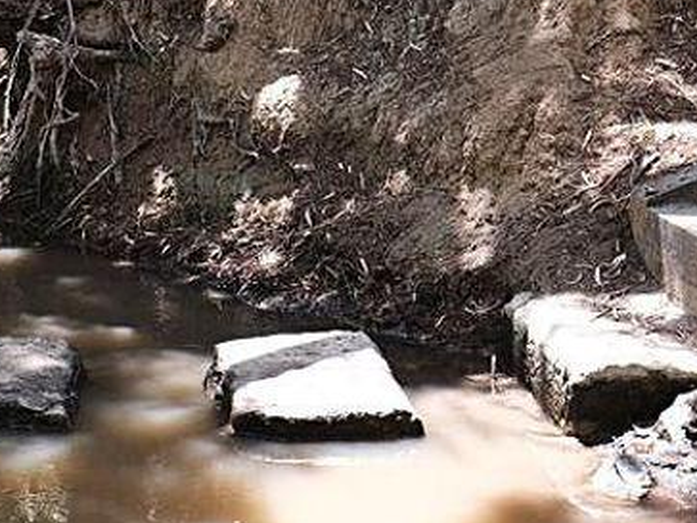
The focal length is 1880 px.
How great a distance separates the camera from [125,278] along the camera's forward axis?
5793 mm

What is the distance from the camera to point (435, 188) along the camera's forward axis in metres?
5.63

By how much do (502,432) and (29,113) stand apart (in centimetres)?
259

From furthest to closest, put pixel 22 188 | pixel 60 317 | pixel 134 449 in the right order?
1. pixel 22 188
2. pixel 60 317
3. pixel 134 449

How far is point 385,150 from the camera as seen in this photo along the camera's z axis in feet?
19.1

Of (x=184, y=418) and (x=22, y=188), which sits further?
(x=22, y=188)

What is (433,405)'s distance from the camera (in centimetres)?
467

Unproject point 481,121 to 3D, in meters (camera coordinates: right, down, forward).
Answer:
(0.38, -0.41, 5.68)

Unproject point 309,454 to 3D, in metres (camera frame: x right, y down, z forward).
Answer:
(-0.09, 0.44, 4.29)

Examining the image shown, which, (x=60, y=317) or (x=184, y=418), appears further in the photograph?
(x=60, y=317)

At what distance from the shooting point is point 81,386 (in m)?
4.69

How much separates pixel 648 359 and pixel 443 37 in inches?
72.8

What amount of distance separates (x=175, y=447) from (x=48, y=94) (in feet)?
7.95

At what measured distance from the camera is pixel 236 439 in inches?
173

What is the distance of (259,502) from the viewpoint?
13.1 feet

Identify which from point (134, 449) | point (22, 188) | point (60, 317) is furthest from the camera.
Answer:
point (22, 188)

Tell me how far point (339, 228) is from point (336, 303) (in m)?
0.30

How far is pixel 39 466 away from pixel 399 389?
884mm

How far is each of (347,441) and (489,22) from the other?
200cm

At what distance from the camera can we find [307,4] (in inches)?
246

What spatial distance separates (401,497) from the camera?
13.3 ft

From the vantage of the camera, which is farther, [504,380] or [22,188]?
[22,188]

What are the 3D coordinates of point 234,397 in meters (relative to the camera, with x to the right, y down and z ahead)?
(-0.27, 0.32, 4.47)
